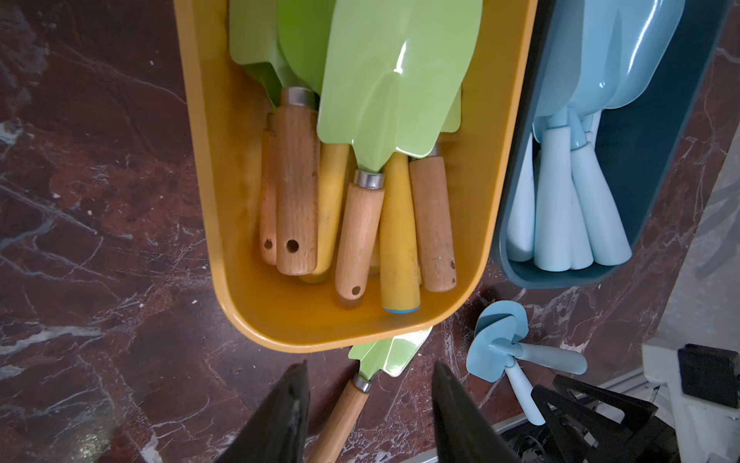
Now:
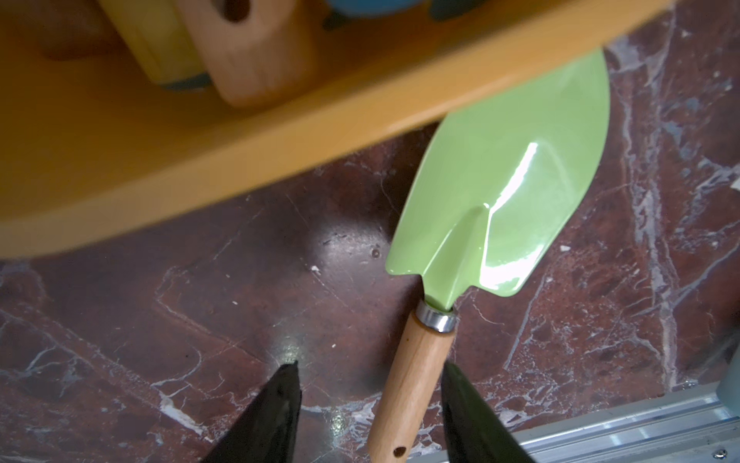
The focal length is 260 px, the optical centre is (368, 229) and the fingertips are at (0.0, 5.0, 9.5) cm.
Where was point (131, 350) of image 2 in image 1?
[158, 395]
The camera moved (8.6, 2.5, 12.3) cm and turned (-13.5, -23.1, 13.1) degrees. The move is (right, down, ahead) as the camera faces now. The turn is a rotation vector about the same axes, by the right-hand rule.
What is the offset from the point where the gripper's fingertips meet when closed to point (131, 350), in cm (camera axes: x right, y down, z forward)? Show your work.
In image 1: (158, 395)
Lens distortion: small
Without the rotation = (158, 395) rotated by (13.5, 23.1, -13.1) degrees = (330, 321)
Disparity in x = 330 - 131 = 199 px
Pixels from centre = 330 - 368 = -38 px
Depth = (focal length * move right - pixels from centre * move ahead) / disparity = (260 * 8.6 - (-38) * 12.3) / 199 = (2236 - (-467.4)) / 199 = 2703.4 / 199 = 13.6 cm
Right of the camera ~ -12.5 cm
Down from the camera ~ 5.9 cm
From the fingertips = (right, down, depth) - fingertips = (-12.5, 5.9, 13.6) - (0.0, 5.0, 9.5) = (-12.5, 0.9, 4.1) cm
If I closed now, would that point be between the fingertips? no
